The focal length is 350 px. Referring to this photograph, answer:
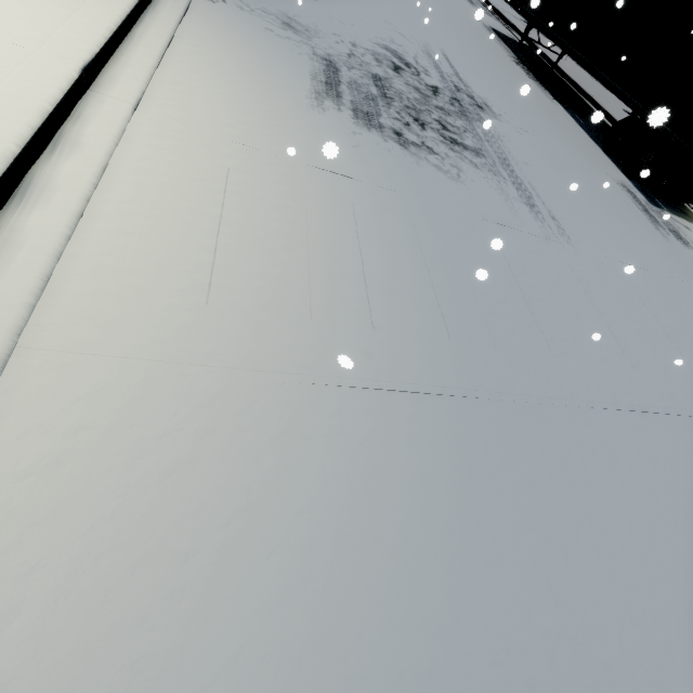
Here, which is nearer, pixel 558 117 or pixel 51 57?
pixel 51 57

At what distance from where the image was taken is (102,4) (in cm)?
397

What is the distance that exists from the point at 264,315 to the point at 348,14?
10371mm

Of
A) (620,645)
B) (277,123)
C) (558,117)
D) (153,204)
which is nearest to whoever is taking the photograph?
(620,645)

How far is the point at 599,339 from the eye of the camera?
4.27 meters

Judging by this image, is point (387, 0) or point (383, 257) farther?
point (387, 0)

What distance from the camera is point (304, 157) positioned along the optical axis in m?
4.31

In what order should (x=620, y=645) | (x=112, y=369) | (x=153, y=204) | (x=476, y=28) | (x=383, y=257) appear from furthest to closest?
(x=476, y=28) > (x=383, y=257) > (x=153, y=204) > (x=620, y=645) > (x=112, y=369)

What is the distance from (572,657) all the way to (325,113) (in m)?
6.50

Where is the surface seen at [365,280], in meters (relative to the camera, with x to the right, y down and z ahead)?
(0.19, -0.65, 3.44)

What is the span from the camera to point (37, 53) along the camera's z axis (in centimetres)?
307

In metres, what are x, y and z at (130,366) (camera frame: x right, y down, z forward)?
(-1.36, 0.13, 2.19)

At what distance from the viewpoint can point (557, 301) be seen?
460 cm

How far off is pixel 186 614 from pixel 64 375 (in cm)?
146

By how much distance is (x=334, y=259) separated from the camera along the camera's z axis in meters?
3.44

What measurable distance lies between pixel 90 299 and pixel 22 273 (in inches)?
14.9

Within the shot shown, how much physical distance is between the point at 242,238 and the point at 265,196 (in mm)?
753

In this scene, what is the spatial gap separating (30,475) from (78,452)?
20 cm

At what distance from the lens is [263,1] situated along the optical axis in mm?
7078

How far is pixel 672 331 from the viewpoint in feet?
17.7

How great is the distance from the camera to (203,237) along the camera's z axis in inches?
117

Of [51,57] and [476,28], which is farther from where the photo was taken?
[476,28]

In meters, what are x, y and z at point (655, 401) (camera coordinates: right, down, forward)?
(3.67, 0.65, 4.11)
